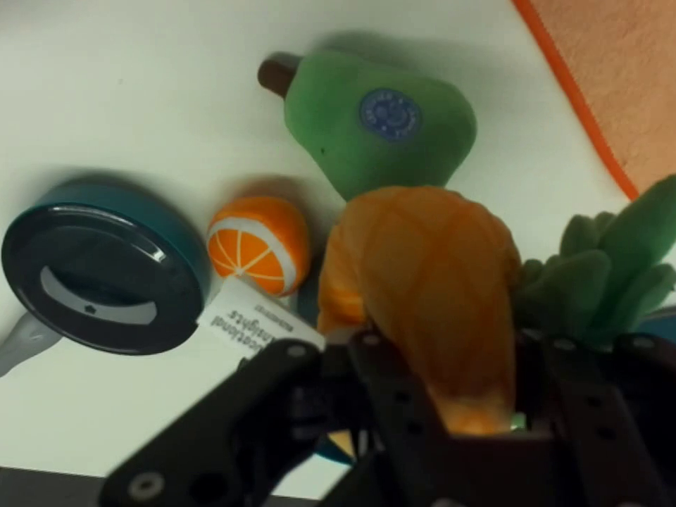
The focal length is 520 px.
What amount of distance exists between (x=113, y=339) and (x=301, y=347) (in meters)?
0.22

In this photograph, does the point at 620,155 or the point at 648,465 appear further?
the point at 620,155

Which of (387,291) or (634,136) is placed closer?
(387,291)

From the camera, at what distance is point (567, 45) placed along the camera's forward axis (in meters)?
0.22

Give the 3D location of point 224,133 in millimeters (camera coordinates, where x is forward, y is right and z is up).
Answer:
(254, -57, 60)

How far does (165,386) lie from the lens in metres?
0.38

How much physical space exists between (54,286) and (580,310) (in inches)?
9.98

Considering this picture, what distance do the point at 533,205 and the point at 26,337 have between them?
31.2 centimetres

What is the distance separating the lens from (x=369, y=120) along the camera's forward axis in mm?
194

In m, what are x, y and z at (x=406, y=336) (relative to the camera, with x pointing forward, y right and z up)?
(0.127, 0.017, -0.020)

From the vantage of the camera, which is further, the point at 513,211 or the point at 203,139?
the point at 513,211

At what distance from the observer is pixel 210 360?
0.36 m

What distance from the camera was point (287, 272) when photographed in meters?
0.25

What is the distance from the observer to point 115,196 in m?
0.26

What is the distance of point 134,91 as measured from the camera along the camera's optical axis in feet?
0.80

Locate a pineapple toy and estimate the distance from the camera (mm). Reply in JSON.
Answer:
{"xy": [418, 261], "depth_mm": 139}

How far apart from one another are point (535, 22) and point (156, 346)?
0.25m

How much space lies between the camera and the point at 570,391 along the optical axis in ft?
0.33
